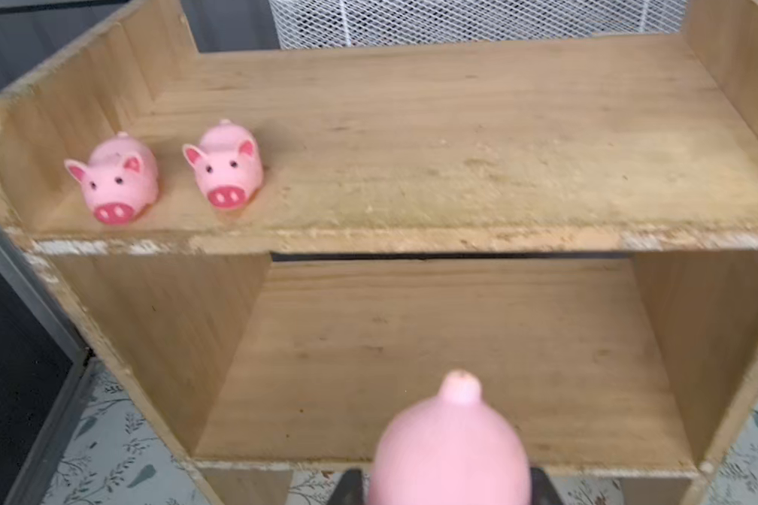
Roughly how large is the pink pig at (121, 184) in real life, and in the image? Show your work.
Physical size ≈ 4.0 cm
Endpoints: (101, 144), (137, 215)
Size in the image = √((137 − 101)² + (215 − 144)²) = 80 px
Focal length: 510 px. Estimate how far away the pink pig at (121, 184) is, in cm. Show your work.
Distance = focal length × physical size ÷ size in the image = 510 × 4.0 ÷ 80 = 25.5 cm
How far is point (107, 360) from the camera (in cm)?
31.1
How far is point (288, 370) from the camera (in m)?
0.44
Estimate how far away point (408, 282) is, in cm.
50.3
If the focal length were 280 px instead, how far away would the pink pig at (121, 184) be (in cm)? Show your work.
Distance = focal length × physical size ÷ size in the image = 280 × 4.0 ÷ 80 = 14.0 cm
